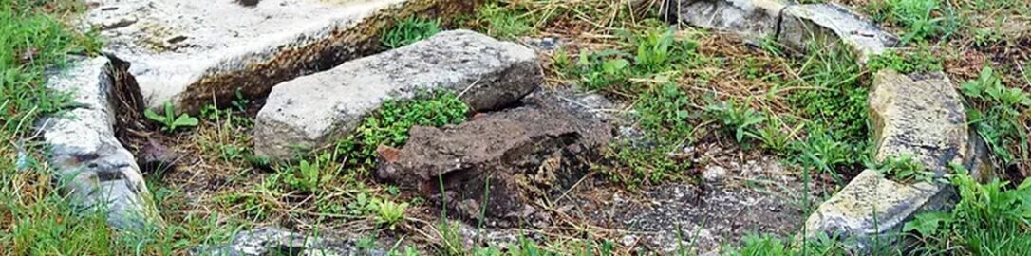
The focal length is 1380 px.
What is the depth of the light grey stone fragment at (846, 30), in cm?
436.3
